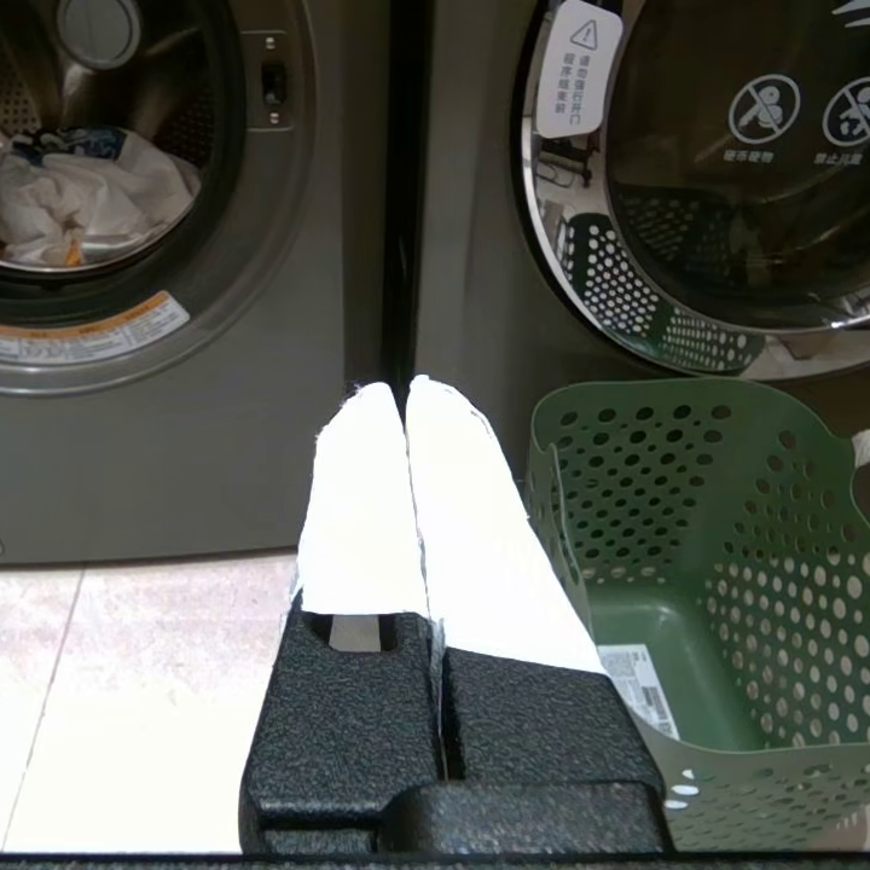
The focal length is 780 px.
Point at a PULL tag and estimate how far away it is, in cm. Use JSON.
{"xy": [579, 56], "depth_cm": 57.8}
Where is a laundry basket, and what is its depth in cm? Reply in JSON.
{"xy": [799, 660], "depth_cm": 73.0}
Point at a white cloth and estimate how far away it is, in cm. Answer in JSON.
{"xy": [90, 191], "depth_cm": 86.6}
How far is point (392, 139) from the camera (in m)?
0.69
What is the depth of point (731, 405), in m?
0.77
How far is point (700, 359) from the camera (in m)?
0.75
